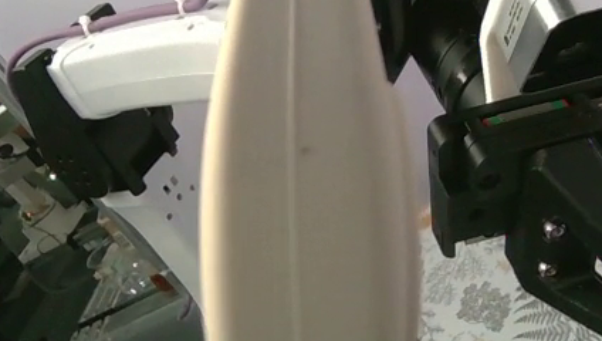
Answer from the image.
- Tell me if pixel 145,291 is nearer to the camera than 230 centimetres. Answer yes or no.
- yes
- Tell me if pixel 325,301 is nearer to the camera than 9 centimetres. Answer yes or no.
- yes
- Tell me if pixel 308,220 is nearer to the camera than 10 centimetres. Answer yes or no.
- yes
- Tell me if pixel 85,39 is nearer to the camera than 80 centimetres. Answer yes or no.
- yes
- Tell me if pixel 389,50 is nearer to the camera than 16 centimetres. Answer yes or no.
- no
- Tell me if pixel 291,10 is nearer to the camera than 10 centimetres. Answer yes or no.
- yes
- Along the viewing direction, how far away is pixel 509,134? Answer in centimetres.
- about 19 centimetres
